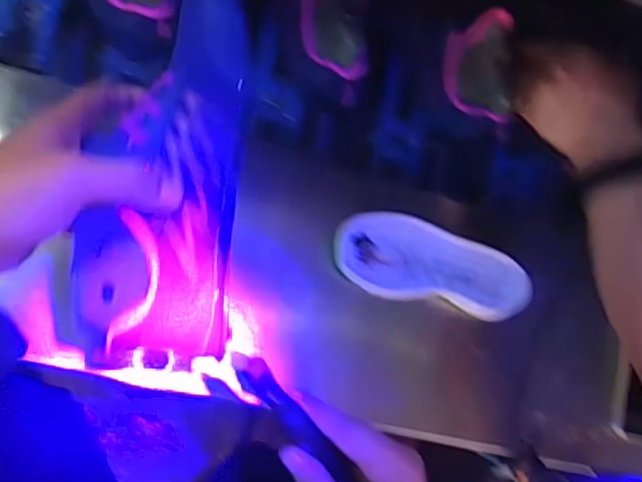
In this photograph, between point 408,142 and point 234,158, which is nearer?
point 234,158

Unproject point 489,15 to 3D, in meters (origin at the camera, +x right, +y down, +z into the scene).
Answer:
(0.158, -0.213, 0.624)

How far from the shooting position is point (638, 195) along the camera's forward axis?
1.722 feet

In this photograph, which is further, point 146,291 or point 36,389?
point 36,389

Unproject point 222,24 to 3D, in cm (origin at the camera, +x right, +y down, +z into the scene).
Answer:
(-6.0, -12.4, 36.1)

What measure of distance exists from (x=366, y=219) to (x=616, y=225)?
21.2 centimetres

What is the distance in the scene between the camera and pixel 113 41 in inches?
22.00

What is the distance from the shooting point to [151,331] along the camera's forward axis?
320 mm

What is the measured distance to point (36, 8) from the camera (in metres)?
0.56

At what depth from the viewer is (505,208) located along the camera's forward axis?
28.25 inches

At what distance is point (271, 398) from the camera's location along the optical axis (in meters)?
0.36

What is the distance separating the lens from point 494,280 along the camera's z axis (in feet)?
2.04

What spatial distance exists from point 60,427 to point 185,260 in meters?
0.46

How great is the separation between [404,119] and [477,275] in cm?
18.7

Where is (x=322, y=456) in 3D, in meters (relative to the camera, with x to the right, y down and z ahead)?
(0.000, 0.143, 0.379)

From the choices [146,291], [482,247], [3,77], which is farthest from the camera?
[482,247]

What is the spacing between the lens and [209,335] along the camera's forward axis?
0.32 meters

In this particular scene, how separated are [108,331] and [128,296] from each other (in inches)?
0.91

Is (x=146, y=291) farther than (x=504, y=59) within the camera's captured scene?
No

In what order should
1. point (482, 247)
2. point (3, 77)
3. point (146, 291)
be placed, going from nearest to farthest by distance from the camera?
point (146, 291) < point (3, 77) < point (482, 247)

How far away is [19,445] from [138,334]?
0.43 m

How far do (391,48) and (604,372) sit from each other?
1.351ft

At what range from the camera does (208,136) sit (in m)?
0.34
